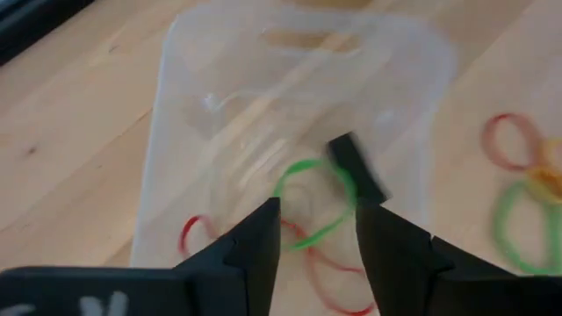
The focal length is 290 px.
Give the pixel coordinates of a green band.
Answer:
[313,202]

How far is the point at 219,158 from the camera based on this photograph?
20.3 cm

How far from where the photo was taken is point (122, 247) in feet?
0.619

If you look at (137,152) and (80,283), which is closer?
(80,283)

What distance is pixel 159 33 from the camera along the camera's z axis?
217mm

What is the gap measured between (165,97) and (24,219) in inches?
4.86

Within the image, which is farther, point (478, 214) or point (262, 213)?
point (478, 214)

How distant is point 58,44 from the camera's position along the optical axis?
0.692ft

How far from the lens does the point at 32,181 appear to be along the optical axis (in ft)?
0.633

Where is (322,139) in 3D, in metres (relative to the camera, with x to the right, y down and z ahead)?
(0.029, -0.016, 0.209)

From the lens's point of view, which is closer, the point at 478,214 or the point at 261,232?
the point at 261,232

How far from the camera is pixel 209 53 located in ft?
0.711

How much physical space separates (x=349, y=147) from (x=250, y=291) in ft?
0.474

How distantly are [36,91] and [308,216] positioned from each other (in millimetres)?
216

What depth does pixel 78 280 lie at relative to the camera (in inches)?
1.40

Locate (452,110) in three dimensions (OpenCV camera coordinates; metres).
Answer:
(0.131, -0.040, 0.219)

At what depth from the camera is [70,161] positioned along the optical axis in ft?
0.645

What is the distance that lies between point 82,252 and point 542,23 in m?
0.397
